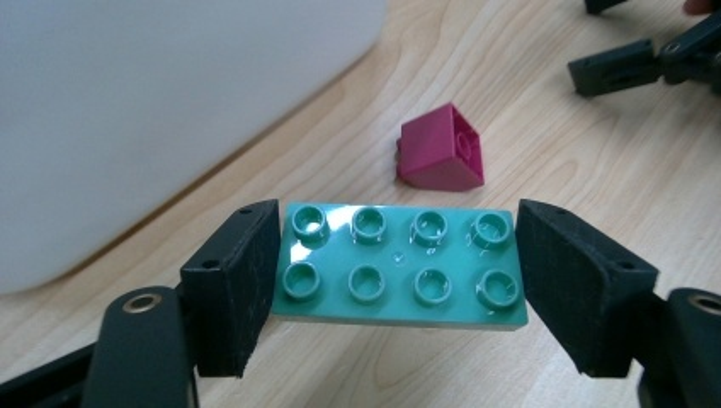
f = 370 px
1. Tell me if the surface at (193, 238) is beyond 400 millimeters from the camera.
no
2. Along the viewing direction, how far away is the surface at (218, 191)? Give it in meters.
~0.18 meters
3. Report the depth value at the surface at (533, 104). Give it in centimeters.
~22 centimeters
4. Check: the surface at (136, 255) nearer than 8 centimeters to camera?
no
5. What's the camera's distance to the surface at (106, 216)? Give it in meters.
~0.15 meters
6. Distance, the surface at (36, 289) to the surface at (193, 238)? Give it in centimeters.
~7 centimeters
